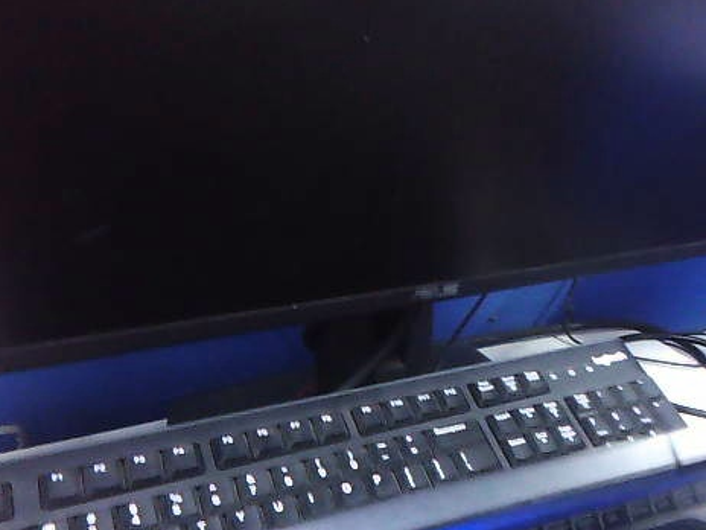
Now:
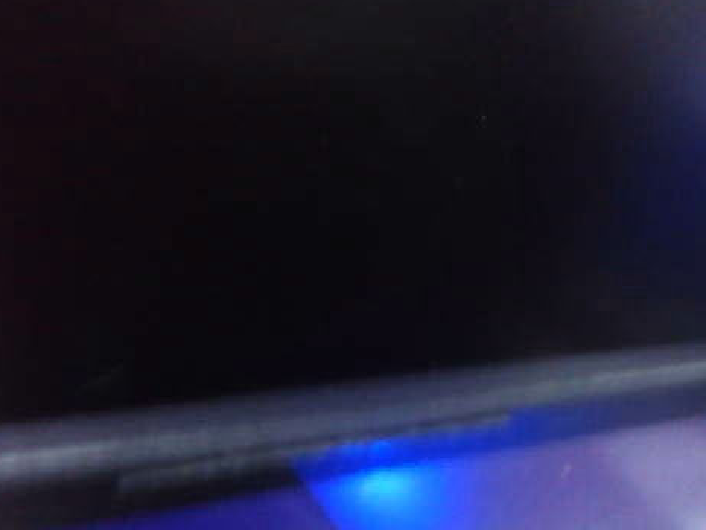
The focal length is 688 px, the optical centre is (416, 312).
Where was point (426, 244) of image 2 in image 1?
[326, 141]
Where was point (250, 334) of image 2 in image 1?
[195, 208]
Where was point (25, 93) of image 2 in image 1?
[24, 26]
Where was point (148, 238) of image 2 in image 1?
[114, 131]
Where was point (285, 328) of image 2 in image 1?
[221, 204]
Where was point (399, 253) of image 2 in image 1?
[305, 148]
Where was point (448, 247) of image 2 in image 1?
[343, 144]
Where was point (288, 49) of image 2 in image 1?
out of view
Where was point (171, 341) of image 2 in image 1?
[136, 211]
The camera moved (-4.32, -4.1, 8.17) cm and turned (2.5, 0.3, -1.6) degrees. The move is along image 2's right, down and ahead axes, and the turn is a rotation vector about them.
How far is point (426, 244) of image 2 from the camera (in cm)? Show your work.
Same point in image 1: (326, 141)
Lens distortion: small
Corrected for the turn = (326, 141) rotated by (-2.5, -0.3, 1.6) degrees = (328, 170)
Disparity in x = 328 − 426 = -98 px
Pixels from centre = 328 − 416 = -88 px
Depth = (focal length × move right − pixels from centre × move ahead) ÷ disparity = (688 × (-4.32) − (-88) × 8.17) ÷ (-98) = (-2972.16 − (-718.96)) ÷ (-98) = -2253.2 ÷ (-98) = 23.0 cm
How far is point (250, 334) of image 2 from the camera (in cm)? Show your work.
Same point in image 1: (195, 208)
Lens distortion: small
Corrected for the turn = (195, 208) rotated by (-2.5, -0.3, 1.6) degrees = (195, 232)
Disparity in y = 232 − 334 = -102 px
Pixels from centre = 232 − 312 = -80 px
Depth = (focal length × move down − pixels from centre × move ahead) ÷ disparity = (688 × (-4.1) − (-80) × 8.17) ÷ (-102) = (-2820.8 − (-653.6)) ÷ (-102) = -2167.2 ÷ (-102) = 21.2 cm
